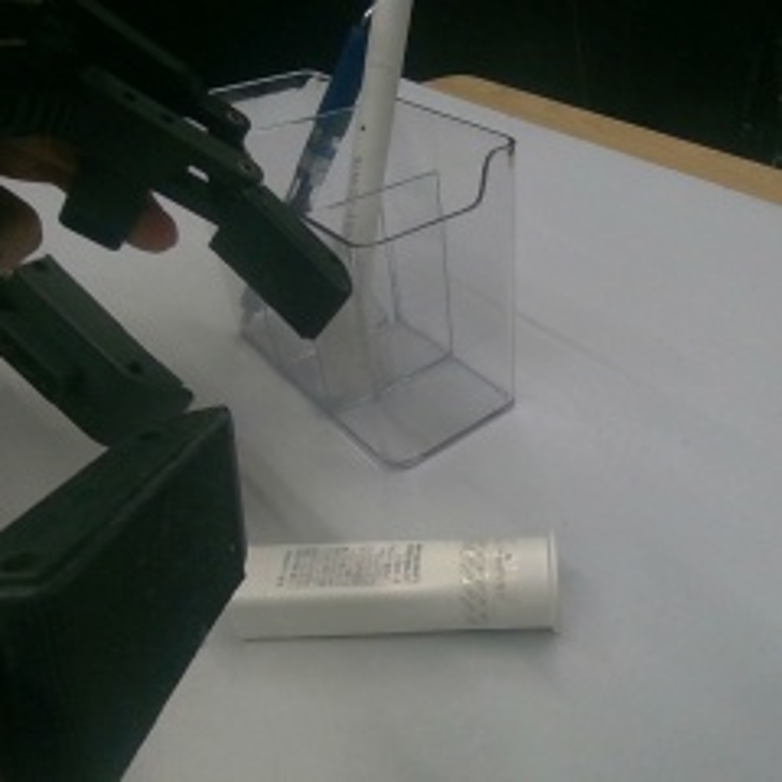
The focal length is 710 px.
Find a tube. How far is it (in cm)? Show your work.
Pixel: (395, 588)
Opposite edges: (390, 541), (393, 632)
Apparent span = sqrt((393 - 390)^2 + (632 - 541)^2) = 91 px
Actual span: about 2.4 cm
Depth = focal length * actual span / apparent span = 710 * 2.4 / 91 = 18.7 cm
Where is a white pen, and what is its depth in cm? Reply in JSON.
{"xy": [376, 99], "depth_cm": 24.6}
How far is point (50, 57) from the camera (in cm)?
16.9
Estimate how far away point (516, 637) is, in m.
0.196
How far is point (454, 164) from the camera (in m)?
0.239
